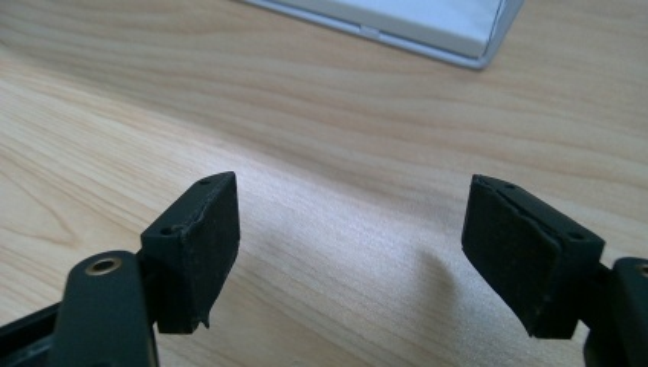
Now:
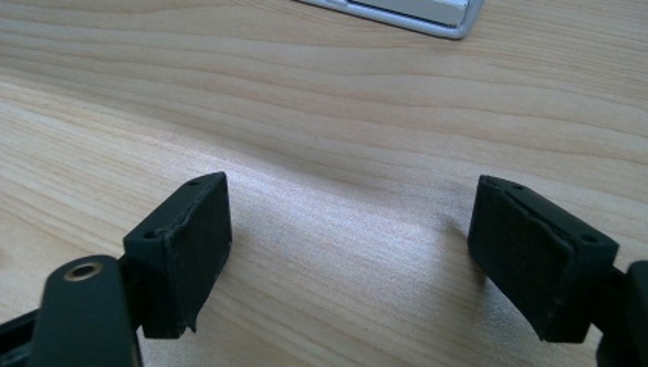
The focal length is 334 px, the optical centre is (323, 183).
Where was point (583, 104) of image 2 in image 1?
[592, 133]
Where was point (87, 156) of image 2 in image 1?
[147, 157]
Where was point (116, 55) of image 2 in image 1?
[173, 70]
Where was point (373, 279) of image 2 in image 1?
[400, 277]
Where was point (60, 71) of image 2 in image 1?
[124, 81]
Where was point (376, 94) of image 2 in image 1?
[404, 115]
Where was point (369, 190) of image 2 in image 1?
[397, 199]
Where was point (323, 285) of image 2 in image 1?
[355, 280]
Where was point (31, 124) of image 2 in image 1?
[99, 126]
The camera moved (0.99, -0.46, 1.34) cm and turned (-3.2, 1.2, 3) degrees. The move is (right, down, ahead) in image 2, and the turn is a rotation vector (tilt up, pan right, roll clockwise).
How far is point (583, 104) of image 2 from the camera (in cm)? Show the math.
Same point in image 1: (592, 133)
Lens distortion: small
Without the rotation = (592, 133) rotated by (3.2, -1.2, -3) degrees = (580, 101)
Disparity in x = 580 − 583 = -3 px, too small to triangulate
Depth ≈ 13.0 cm
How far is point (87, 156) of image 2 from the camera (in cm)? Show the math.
Same point in image 1: (147, 157)
Lens distortion: small
Without the rotation = (147, 157) rotated by (3.2, -1.2, -3) degrees = (135, 147)
Disparity in x = 135 − 87 = 48 px
Pixels from centre = 135 − 323 = -188 px
Depth = (focal length × move right − pixels from centre × move ahead) / disparity = (334 × 0.99 − (-188) × 1.34) / 48 = (330.66 − (-251.92)) / 48 = 582.58 / 48 = 12.1 cm
